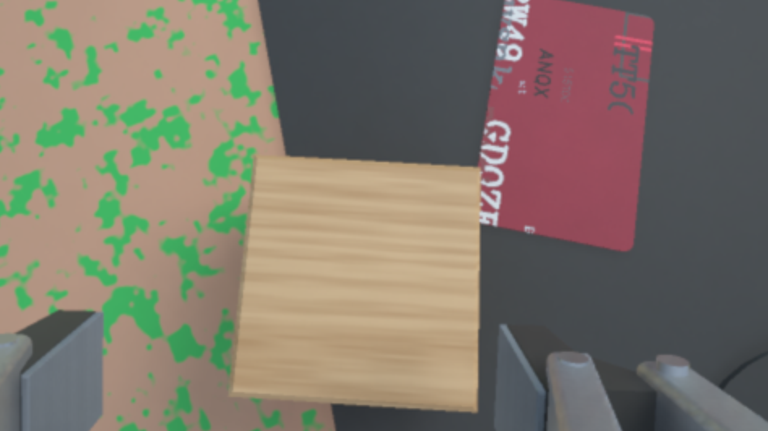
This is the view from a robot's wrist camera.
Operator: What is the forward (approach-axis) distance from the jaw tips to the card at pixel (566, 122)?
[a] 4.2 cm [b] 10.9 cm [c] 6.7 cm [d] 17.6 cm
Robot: b
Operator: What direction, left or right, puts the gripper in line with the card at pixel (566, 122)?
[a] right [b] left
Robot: a
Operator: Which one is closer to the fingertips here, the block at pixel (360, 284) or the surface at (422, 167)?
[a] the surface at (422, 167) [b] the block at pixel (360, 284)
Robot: b
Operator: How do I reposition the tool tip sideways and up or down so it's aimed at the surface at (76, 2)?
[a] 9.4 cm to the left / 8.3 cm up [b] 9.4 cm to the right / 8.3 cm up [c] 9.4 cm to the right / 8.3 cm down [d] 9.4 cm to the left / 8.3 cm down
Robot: a
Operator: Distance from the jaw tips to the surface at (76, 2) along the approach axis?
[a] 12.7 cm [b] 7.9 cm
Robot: a
